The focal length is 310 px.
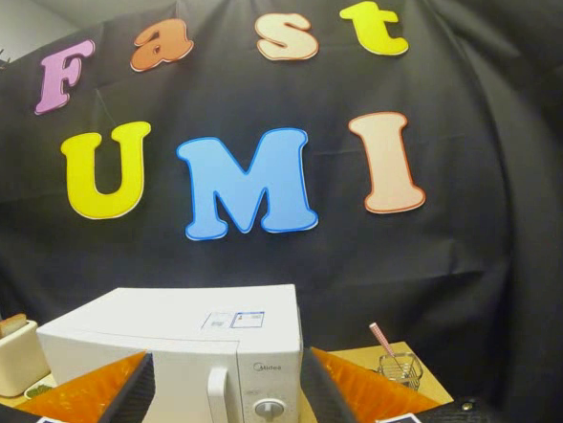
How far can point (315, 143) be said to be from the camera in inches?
31.67

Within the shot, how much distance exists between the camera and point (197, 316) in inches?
17.79

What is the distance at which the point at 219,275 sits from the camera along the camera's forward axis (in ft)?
2.616

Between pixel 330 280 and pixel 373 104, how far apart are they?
0.550 meters

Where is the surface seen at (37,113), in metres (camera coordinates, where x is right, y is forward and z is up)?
(-0.844, 0.819, 0.433)

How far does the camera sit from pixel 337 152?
79.7cm

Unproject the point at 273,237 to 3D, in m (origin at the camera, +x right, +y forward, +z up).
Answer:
(-0.019, 0.796, -0.076)

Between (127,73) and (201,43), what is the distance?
10.34 inches

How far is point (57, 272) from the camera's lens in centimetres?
79.3

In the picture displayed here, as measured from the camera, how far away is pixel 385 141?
2.556ft

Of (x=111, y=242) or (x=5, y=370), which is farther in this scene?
(x=111, y=242)

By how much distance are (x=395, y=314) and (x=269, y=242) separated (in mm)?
391

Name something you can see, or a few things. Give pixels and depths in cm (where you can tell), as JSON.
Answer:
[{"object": "vertical handle", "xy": [221, 405], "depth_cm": 31.8}, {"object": "round knob", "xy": [270, 409], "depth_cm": 32.6}, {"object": "cream toaster", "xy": [4, 357], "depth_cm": 39.9}, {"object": "white microwave", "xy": [191, 364], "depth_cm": 33.2}, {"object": "small wire basket", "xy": [400, 368]}]

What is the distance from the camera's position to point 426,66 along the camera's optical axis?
0.772 m

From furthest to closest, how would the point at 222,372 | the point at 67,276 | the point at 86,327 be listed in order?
the point at 67,276
the point at 86,327
the point at 222,372

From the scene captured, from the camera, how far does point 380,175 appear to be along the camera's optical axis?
2.536 feet

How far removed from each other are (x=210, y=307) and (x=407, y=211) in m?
0.542
